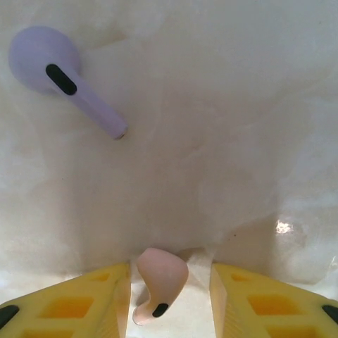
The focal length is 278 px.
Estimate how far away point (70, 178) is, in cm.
8.4
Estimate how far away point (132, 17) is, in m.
0.07
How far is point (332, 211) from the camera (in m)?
0.08
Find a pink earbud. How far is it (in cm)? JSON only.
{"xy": [160, 277], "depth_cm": 8.0}
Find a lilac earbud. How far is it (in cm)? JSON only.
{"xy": [60, 70], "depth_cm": 6.1}
